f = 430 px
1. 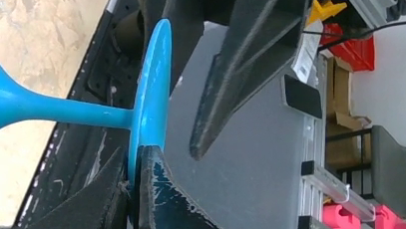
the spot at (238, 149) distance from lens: 0.742 m
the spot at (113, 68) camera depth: 0.574 m
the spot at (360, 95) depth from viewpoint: 2.913 m
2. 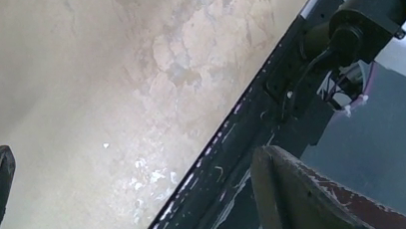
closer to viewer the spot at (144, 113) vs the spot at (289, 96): the spot at (144, 113)
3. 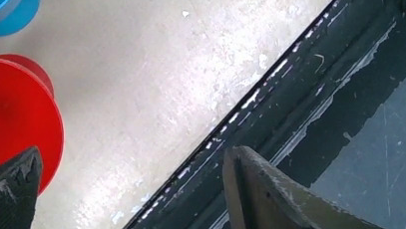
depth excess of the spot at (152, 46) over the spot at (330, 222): 0.297 m
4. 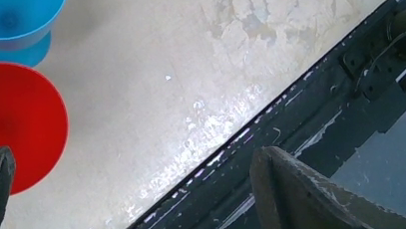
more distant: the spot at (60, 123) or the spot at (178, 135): the spot at (178, 135)
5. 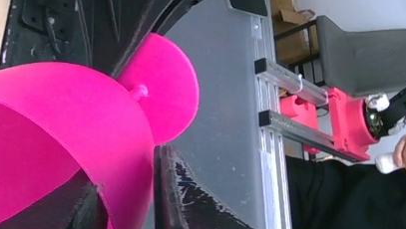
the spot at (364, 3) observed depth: 2.577 m
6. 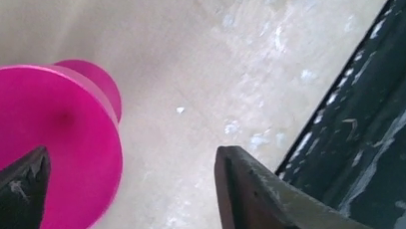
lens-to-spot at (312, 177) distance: 0.377 m
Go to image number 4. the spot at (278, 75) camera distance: 0.519 m
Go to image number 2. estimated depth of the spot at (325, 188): 0.110 m
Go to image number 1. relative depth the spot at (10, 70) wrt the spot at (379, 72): -2.443 m
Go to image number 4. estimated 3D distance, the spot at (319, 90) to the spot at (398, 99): 0.115 m
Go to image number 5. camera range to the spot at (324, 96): 1.047 m
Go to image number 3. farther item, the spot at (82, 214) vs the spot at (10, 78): the spot at (82, 214)
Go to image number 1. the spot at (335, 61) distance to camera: 2.948 m
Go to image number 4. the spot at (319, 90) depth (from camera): 0.535 m
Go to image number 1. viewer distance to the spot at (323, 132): 0.989 m
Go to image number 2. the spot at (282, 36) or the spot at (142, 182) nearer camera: the spot at (142, 182)
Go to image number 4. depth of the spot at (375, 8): 0.577 m
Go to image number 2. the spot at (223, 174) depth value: 0.536 m
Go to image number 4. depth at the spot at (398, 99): 0.571 m
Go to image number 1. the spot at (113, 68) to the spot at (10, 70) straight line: 0.142 m
